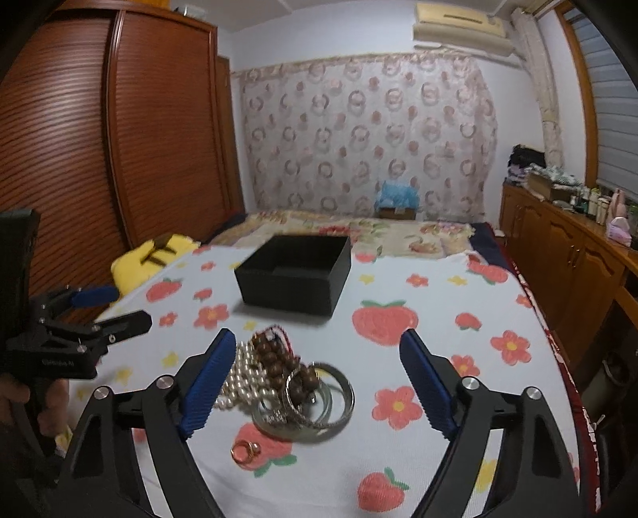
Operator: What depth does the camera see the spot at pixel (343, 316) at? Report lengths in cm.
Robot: 29.5 centimeters.
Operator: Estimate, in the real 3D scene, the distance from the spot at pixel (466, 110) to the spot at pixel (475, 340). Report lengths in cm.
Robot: 212.2 centimeters.
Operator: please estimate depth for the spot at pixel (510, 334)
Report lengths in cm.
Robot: 22.0 centimeters.
